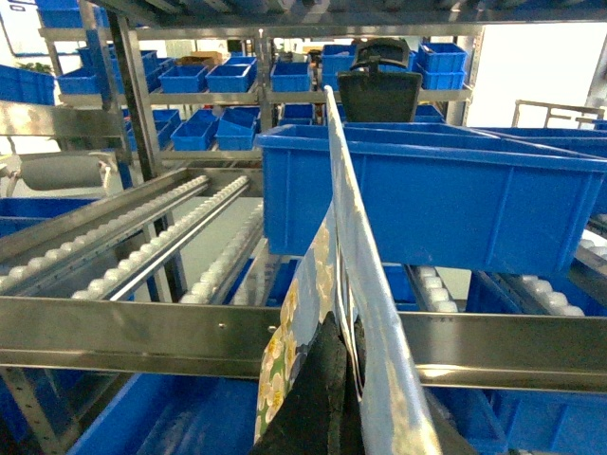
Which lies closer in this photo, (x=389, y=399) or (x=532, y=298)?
(x=389, y=399)

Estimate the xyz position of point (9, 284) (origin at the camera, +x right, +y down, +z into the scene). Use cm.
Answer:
(-45.1, 7.2, 56.3)

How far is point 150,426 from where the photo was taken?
0.933m

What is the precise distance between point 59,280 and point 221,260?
0.293 m

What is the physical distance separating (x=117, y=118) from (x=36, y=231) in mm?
534

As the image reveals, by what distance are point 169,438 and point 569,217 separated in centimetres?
95.9

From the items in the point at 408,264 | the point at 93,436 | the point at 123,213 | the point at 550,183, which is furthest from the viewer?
the point at 123,213

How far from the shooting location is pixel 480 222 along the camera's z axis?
21.01 inches

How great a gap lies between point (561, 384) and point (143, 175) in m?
1.126

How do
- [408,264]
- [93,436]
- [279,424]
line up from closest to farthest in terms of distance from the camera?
[279,424], [408,264], [93,436]

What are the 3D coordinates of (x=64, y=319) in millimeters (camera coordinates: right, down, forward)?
(-302, 102, 461)

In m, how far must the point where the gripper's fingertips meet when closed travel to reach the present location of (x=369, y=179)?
0.435

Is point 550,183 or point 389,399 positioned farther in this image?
point 550,183

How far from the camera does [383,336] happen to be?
0.069 metres

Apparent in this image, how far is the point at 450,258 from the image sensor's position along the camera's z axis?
55.8cm

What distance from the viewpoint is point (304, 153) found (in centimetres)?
51.0

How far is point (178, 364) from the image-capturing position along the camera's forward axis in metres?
0.468

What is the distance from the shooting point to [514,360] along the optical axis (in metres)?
0.444

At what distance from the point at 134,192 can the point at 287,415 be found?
3.491 ft

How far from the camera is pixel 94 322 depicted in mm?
460

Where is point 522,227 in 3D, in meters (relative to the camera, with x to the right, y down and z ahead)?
(0.292, -0.013, 0.533)

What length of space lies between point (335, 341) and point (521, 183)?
1.691 feet

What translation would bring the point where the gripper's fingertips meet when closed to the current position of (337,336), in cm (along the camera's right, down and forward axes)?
(-0.4, -0.1, -1.8)

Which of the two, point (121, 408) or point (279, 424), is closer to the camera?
point (279, 424)

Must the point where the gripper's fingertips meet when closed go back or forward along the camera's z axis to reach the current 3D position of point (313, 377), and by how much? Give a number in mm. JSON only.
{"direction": "back", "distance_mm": 29}

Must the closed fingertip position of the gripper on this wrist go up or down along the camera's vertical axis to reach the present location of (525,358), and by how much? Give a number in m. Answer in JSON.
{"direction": "down", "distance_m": 0.120}

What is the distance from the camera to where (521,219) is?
1.734 ft
